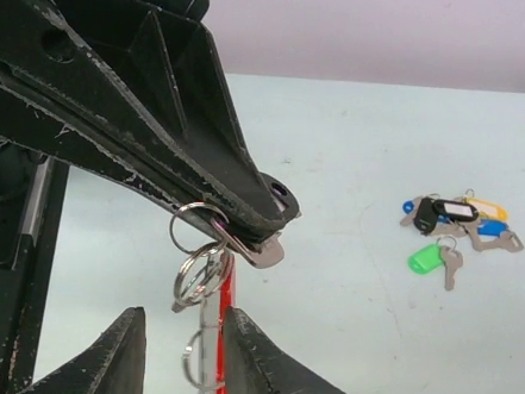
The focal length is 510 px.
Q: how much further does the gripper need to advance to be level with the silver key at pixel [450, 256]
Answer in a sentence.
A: The silver key at pixel [450, 256] lies ahead of the gripper tips, along the gripper axis, by 0.242m.
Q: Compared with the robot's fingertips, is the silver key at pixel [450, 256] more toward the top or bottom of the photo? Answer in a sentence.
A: The silver key at pixel [450, 256] is closer to the top edge than the robot's fingertips.
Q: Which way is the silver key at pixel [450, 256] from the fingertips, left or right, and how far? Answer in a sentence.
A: The horizontal offset in the image from the tool tip to the silver key at pixel [450, 256] is 0.263m to the right.
